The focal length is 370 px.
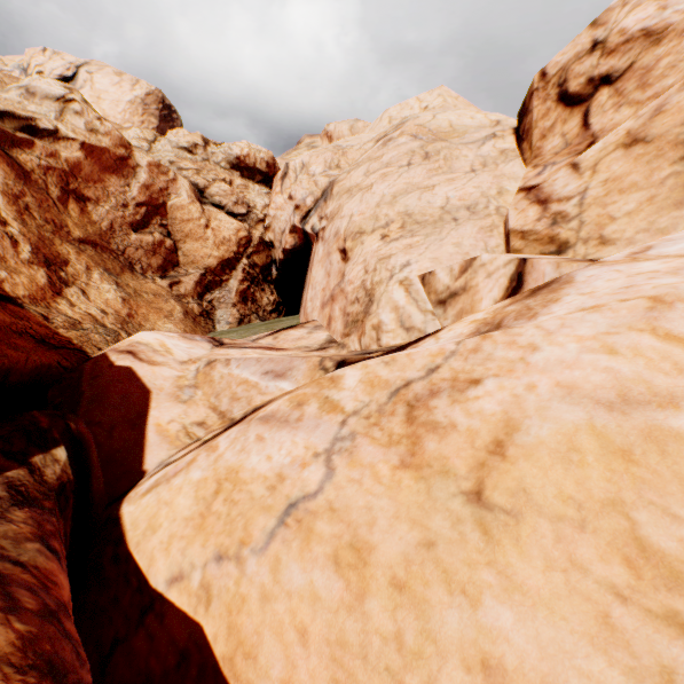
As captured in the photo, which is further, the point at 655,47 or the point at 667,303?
the point at 655,47

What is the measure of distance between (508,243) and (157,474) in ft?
29.6

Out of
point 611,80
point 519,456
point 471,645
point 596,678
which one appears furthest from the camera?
point 611,80

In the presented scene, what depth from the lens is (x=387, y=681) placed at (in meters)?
2.79

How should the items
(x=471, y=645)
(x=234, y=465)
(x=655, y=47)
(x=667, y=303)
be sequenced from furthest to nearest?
(x=655, y=47)
(x=234, y=465)
(x=667, y=303)
(x=471, y=645)

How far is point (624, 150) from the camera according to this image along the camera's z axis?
23.5 feet

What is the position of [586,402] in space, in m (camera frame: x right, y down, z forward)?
(2.26, 0.56, 3.34)

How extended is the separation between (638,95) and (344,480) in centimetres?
1107

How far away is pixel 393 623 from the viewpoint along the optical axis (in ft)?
9.73

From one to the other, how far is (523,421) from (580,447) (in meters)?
0.53

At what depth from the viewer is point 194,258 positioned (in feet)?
59.7

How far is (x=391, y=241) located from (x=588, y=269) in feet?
18.8

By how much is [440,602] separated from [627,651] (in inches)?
47.3

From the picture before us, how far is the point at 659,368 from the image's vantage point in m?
3.29

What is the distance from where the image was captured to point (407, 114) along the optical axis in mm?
22397

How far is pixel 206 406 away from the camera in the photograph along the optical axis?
335 inches

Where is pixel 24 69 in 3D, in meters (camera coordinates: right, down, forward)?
(-67.05, -57.71, 78.73)

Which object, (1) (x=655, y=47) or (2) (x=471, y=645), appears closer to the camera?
(2) (x=471, y=645)

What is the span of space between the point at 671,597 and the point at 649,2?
13610mm

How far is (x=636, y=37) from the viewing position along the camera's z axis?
9.09 m

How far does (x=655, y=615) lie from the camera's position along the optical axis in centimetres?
239

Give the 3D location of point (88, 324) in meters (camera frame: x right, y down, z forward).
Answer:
(-8.32, -0.57, 12.25)

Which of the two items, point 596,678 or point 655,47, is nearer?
point 596,678
